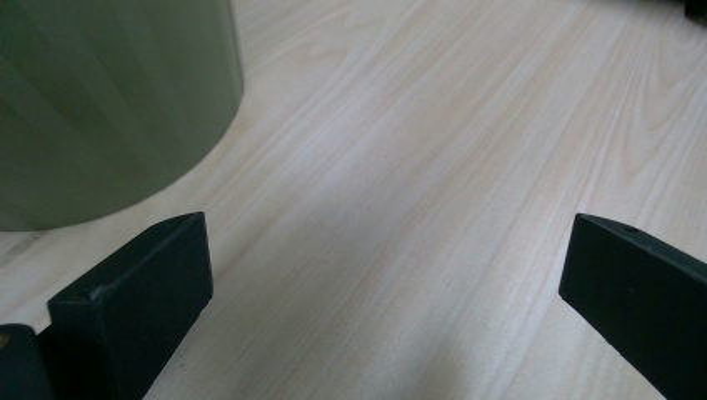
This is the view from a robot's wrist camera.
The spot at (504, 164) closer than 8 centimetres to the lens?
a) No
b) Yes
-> a)
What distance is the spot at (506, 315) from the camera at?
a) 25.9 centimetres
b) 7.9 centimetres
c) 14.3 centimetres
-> c)
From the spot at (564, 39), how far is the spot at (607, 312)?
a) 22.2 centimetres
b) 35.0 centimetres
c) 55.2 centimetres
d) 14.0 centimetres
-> a)
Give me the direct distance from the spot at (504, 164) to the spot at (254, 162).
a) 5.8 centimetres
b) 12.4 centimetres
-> b)
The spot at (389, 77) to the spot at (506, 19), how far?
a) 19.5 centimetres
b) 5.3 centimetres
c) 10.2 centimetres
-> c)
